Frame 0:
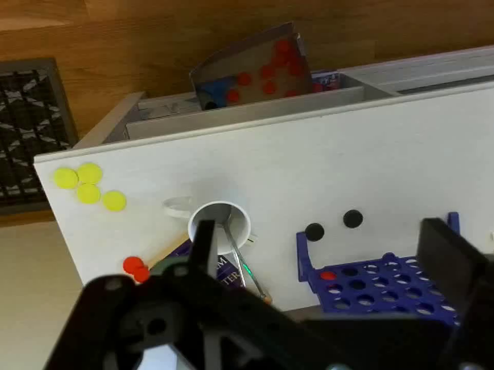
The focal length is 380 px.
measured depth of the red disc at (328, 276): 61.4 cm
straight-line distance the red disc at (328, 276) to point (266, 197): 16.6 cm
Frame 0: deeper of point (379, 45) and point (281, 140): point (379, 45)
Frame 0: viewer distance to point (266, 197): 59.1 cm
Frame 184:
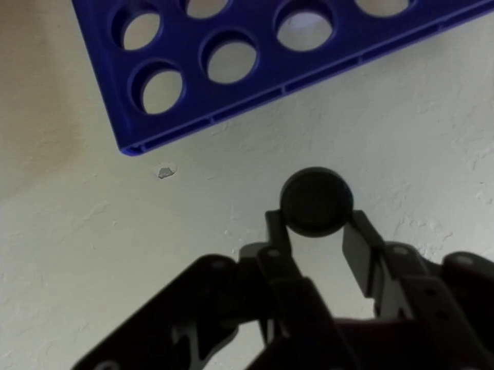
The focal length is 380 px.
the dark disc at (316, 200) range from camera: 16.6 cm
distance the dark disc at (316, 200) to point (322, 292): 16.2 cm
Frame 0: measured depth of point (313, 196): 59.7 cm
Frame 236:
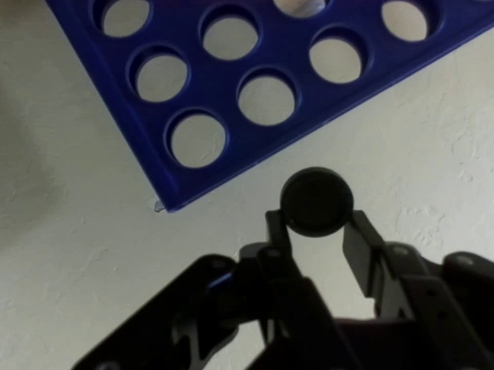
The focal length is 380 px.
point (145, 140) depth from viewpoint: 16.0 cm
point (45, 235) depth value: 30.3 cm
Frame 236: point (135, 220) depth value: 30.8 cm
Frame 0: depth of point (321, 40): 115.7 cm
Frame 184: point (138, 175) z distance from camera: 32.9 cm
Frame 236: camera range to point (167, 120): 16.0 cm
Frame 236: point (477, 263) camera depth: 11.7 cm
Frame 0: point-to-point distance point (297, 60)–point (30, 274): 92.2 cm
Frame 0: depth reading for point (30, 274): 104.7 cm
